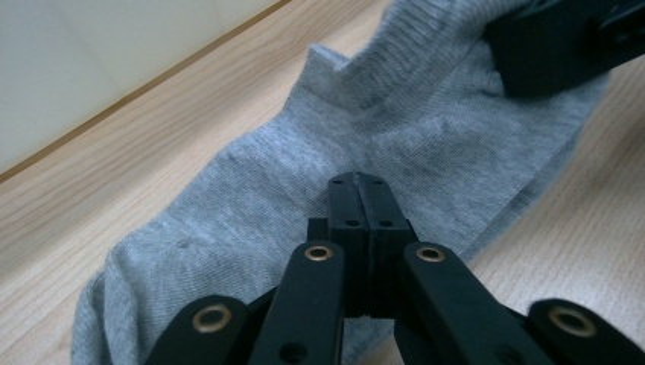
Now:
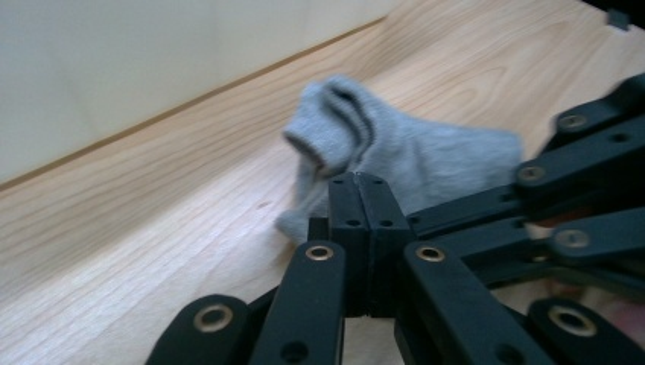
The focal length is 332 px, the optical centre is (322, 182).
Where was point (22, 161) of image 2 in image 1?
out of view
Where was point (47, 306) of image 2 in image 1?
out of view
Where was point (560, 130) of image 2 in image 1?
moved
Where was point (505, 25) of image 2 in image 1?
out of view
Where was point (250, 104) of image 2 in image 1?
[163, 106]
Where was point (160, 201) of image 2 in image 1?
[50, 234]
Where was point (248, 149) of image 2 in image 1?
[151, 161]
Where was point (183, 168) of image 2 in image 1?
[80, 193]
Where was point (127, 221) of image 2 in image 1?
[13, 260]
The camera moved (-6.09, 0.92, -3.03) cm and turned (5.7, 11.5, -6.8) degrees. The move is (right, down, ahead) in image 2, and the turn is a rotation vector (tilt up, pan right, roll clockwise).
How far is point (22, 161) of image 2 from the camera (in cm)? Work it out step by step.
In image 1: out of view, so can't triangulate
Estimated depth ≈ 11.3 cm
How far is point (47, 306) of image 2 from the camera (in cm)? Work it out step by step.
In image 1: out of view, so can't triangulate
Estimated depth ≈ 9.8 cm
